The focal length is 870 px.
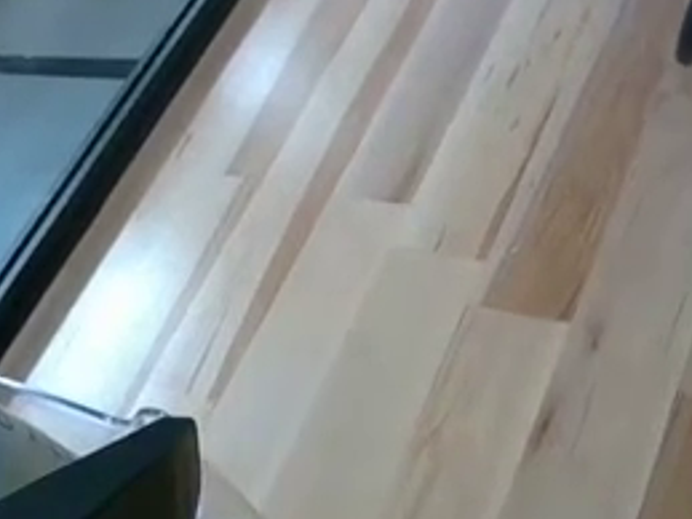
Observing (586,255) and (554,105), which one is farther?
(554,105)

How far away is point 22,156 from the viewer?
2.385 metres

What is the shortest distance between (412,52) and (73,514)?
0.399 m

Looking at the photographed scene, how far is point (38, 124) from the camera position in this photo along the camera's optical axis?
244.2 cm

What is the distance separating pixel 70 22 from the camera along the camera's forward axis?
8.917ft

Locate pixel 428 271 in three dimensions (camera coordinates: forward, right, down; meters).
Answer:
(0.362, 0.035, 0.005)

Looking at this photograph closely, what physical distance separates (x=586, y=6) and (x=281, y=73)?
0.550 feet

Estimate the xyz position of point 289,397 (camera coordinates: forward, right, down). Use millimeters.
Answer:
(353, -23, 56)

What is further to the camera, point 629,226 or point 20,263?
point 20,263

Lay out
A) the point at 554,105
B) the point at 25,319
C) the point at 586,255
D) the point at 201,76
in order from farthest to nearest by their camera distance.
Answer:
1. the point at 201,76
2. the point at 25,319
3. the point at 554,105
4. the point at 586,255

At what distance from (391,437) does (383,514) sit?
0.030m

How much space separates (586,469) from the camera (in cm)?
28.3

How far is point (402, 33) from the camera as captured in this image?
1.523 ft

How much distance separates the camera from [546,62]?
40.5 cm

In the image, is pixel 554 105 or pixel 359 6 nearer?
pixel 554 105

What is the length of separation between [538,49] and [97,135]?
248mm

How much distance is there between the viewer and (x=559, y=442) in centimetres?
29.3

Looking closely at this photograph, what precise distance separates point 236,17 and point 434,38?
147 mm

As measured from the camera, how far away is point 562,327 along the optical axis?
319mm

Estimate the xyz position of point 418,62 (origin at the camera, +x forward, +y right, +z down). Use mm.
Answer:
(444, 37, -99)

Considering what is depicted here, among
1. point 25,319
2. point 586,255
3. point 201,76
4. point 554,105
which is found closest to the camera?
point 586,255

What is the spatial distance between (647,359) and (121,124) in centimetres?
32.5

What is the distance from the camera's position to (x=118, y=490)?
8.3 centimetres
